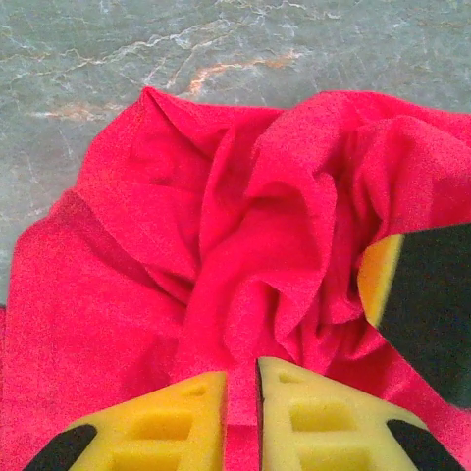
The lateral shift required before the jaws line up with the red cloth at (200, 249) is 22mm to the left.
The axial distance from the jaws to the red cloth at (200, 249) is 116mm.
